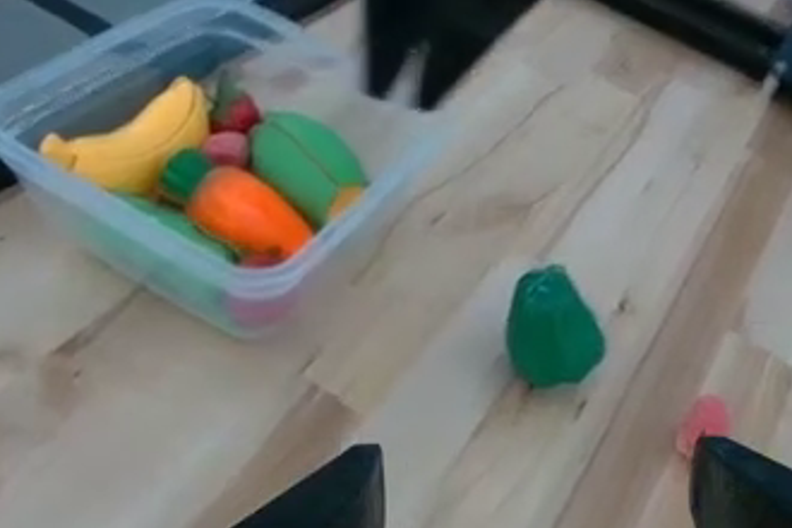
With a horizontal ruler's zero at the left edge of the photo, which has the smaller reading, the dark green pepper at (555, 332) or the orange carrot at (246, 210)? the orange carrot
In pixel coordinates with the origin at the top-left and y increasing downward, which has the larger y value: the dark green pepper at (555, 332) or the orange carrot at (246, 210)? the dark green pepper
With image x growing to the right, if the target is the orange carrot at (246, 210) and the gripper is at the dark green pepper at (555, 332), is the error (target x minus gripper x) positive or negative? negative
